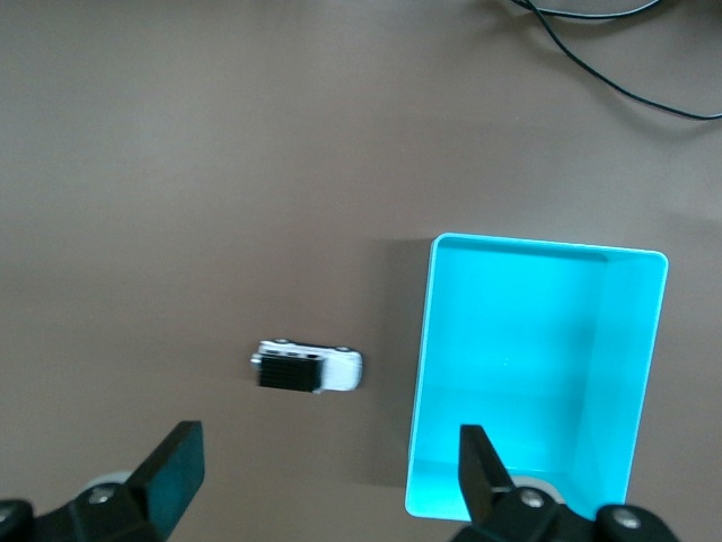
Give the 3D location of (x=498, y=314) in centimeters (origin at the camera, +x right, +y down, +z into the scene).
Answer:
(17.1, 5.3, 55.6)

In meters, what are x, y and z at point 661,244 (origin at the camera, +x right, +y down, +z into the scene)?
(0.370, -0.035, 0.537)

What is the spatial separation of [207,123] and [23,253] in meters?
0.300

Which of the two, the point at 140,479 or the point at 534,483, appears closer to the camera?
the point at 140,479

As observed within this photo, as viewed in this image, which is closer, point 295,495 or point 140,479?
point 140,479

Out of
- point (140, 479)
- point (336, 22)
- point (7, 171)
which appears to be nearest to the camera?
point (140, 479)

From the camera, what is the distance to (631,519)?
0.306 ft

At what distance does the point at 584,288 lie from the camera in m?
0.547

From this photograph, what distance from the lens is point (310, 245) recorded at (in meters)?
0.552

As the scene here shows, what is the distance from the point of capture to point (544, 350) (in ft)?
1.839

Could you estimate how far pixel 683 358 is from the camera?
0.555 meters

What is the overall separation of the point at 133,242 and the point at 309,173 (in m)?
0.245

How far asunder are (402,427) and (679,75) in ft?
1.799

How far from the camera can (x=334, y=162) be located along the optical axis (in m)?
0.537

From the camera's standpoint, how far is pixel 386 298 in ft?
1.832

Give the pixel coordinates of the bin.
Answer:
(426, 373)

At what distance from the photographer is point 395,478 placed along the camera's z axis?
592 mm

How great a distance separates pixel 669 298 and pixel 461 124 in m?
0.341
